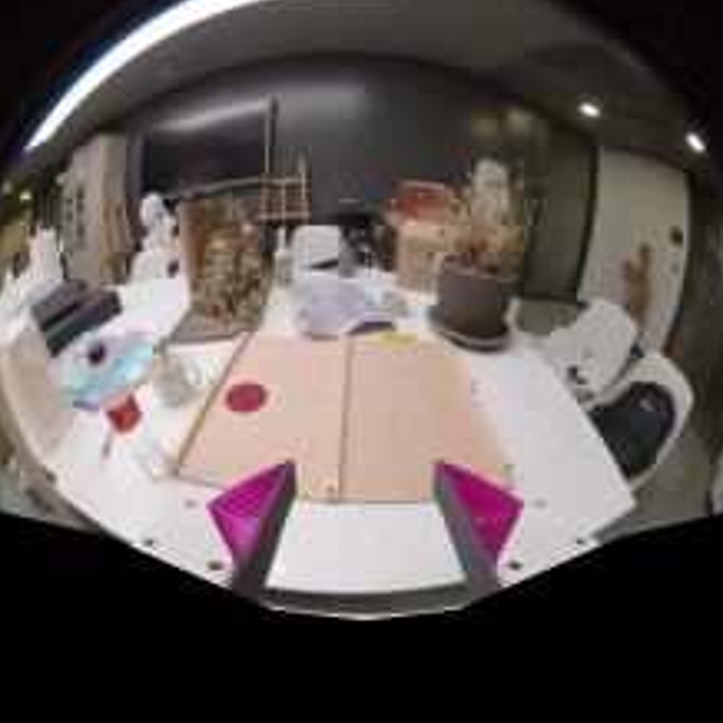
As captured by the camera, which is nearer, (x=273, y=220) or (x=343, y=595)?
(x=343, y=595)

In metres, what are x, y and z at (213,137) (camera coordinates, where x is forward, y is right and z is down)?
(1.747, -1.369, -2.037)

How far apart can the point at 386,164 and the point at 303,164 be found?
0.75 m

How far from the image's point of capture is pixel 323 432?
49.5 centimetres

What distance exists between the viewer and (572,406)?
0.56m

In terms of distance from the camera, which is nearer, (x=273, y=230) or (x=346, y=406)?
(x=346, y=406)

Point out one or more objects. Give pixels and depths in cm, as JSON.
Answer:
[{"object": "white table", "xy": [558, 452], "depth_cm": 44.7}, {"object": "dark red disc", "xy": [247, 396], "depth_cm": 55.5}, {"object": "tan mat", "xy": [353, 412], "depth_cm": 53.8}]

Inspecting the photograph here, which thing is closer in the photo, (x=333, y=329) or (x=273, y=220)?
(x=333, y=329)

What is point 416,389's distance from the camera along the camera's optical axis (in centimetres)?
60.1

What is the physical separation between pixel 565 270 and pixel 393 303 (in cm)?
353.5

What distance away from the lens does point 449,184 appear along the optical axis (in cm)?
231.3

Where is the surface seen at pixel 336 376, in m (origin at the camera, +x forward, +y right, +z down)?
(0.603, -0.052, 0.031)

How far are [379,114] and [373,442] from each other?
2.78 meters

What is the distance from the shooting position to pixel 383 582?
0.931ft

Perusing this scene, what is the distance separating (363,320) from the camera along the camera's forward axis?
0.79m

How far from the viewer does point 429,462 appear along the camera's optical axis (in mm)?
447

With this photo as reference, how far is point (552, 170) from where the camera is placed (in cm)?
227.5

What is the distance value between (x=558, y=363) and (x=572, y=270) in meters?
2.96
